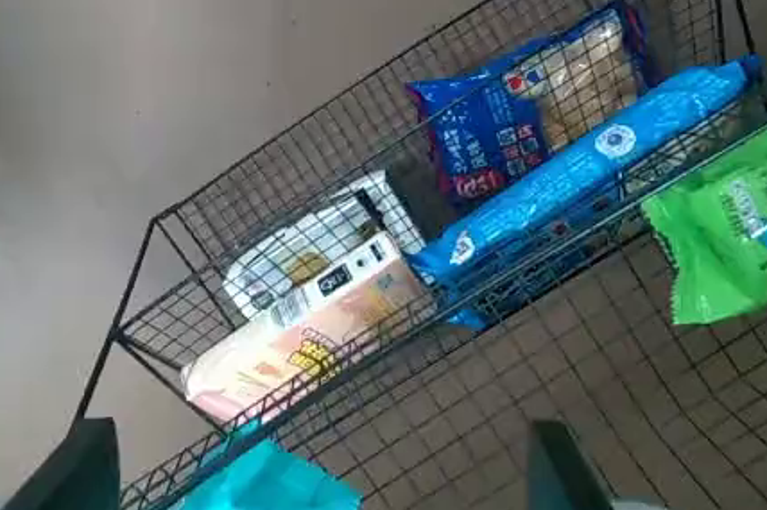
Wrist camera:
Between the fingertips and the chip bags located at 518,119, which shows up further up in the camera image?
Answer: The chip bags located at 518,119 is further up in the camera image.
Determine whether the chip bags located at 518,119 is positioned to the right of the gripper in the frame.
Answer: Yes.
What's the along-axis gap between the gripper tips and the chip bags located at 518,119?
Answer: 398 mm along the approach axis.
